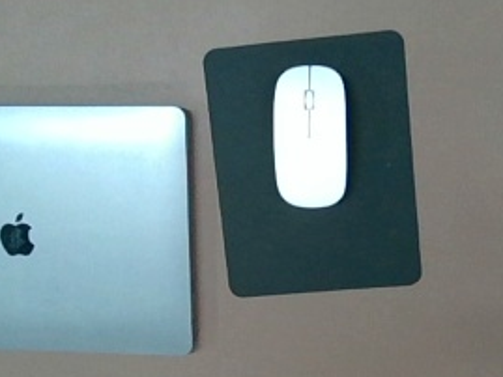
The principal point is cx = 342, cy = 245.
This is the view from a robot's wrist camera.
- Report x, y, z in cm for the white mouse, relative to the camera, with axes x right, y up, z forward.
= (-2.6, 12.2, 57.6)
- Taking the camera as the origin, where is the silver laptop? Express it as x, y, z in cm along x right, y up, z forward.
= (-28.2, 1.6, 62.1)
